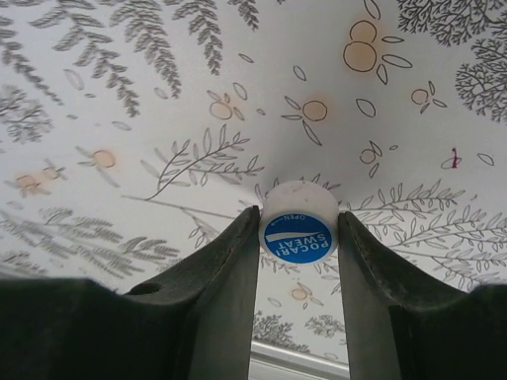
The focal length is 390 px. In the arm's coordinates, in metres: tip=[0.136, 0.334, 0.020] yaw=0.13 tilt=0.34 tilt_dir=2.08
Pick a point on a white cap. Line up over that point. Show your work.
White cap: at (299, 220)
Where the gripper would land: (298, 217)
Offset right in the image ≈ 0.002 m
Offset up in the image ≈ 0.010 m
Image right, in the arm's axes = (cos(yaw), sin(yaw)) = (cos(0.13), sin(0.13)) = (0.992, 0.130)
Image up, in the arm's axes = (-sin(yaw), cos(yaw)) = (-0.130, 0.992)
Move = offset right × image right + offset up × image up = 0.002 × (0.992, 0.130) + 0.010 × (-0.130, 0.992) = (0.001, 0.010) m
Target = tip + move = (0.136, 0.334) + (0.001, 0.010) = (0.137, 0.344) m
Distance to move = √(0.001² + 0.010²) = 0.010 m
Lined up to begin with (within 0.02 m)? 0.010 < 0.02, so yes
